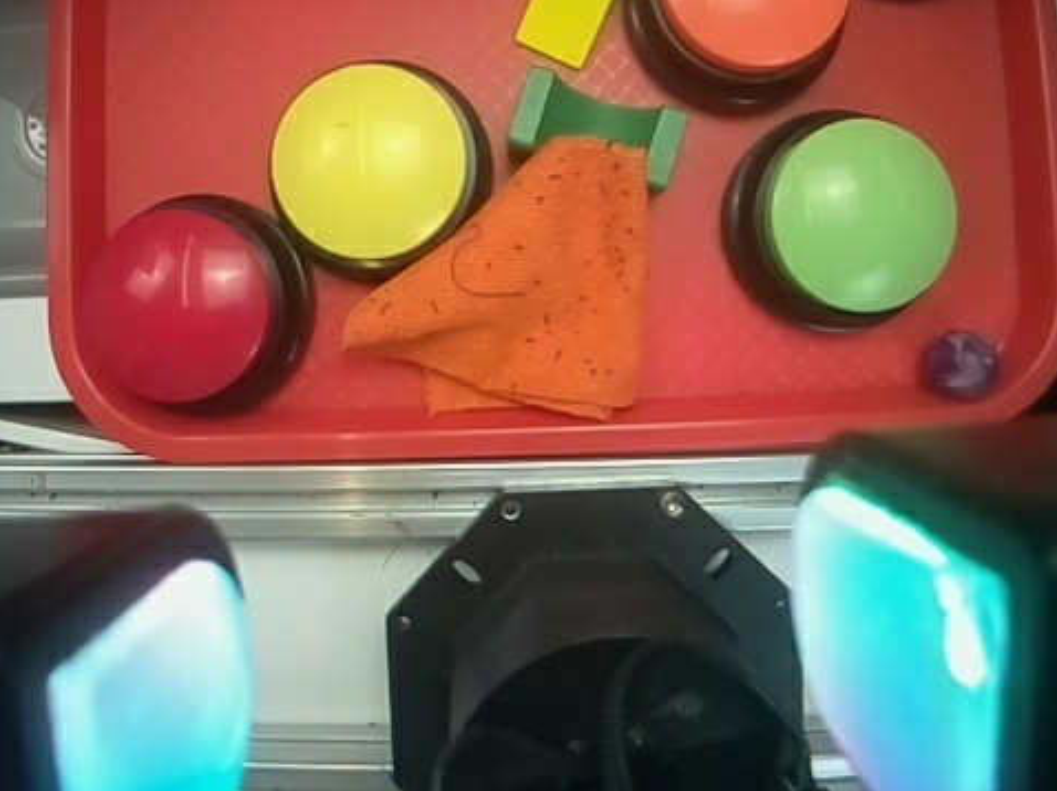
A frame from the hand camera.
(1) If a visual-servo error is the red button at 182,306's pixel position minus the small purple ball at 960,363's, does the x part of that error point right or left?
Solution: left
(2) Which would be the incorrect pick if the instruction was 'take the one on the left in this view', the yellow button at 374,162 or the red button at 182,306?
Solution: the yellow button
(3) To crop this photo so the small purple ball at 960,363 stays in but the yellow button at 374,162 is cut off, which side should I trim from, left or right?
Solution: left
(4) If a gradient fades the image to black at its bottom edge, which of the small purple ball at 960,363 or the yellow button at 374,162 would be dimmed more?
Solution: the small purple ball
